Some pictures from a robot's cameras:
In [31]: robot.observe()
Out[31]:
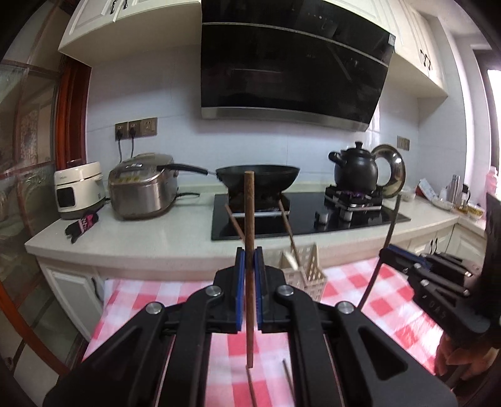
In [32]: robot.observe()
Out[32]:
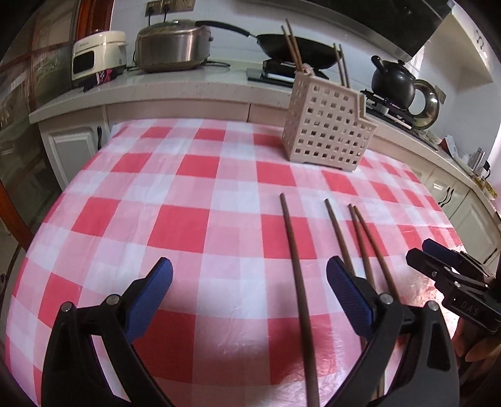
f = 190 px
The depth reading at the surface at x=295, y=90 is 10.9 inches.
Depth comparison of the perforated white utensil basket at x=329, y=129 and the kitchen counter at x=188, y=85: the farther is the kitchen counter.
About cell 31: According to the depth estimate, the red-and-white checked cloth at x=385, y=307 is 13.3 inches from the camera.
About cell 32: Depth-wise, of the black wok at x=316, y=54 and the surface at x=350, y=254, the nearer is the surface at x=350, y=254.
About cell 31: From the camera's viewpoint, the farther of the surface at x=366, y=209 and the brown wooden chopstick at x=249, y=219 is the surface at x=366, y=209.
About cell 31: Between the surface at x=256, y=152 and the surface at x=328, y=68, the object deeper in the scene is the surface at x=256, y=152.
